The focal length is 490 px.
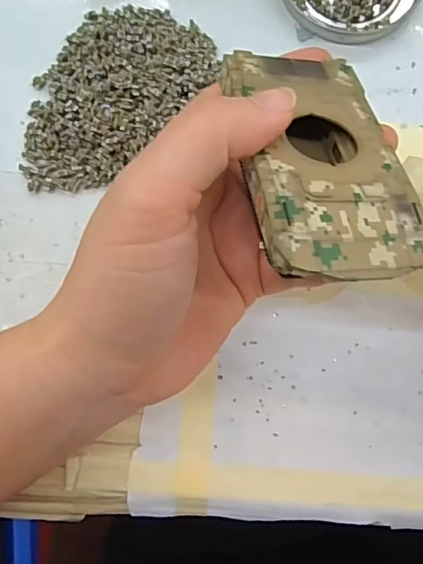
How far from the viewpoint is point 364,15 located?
26.5 cm

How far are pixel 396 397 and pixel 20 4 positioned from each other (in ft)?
0.929

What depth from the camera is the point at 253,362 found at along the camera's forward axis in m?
0.234

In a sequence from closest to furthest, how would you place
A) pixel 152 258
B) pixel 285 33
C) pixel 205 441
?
pixel 152 258 < pixel 205 441 < pixel 285 33

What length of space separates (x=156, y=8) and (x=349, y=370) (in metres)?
0.216

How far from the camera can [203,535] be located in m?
0.363

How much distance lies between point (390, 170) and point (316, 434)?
13.2 cm

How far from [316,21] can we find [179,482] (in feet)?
0.813

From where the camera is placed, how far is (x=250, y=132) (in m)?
0.140

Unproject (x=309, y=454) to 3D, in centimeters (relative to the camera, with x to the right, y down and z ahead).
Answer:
(4.7, 8.2, 22.6)

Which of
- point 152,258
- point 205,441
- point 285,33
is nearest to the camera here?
point 152,258

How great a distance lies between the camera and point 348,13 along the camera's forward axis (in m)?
0.264

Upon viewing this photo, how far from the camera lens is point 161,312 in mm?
153

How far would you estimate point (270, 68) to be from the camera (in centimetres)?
17.5

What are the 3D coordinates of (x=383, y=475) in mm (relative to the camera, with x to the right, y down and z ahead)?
(82, 93, 221)

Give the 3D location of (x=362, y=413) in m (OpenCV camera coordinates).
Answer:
(0.073, 0.064, 0.226)

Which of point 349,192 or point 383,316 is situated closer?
point 349,192

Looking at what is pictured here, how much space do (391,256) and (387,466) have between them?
0.133 metres

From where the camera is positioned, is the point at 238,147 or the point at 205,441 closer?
the point at 238,147

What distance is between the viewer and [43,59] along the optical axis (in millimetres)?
275

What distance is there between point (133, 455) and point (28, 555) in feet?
0.973

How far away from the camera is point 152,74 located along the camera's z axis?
26.1cm
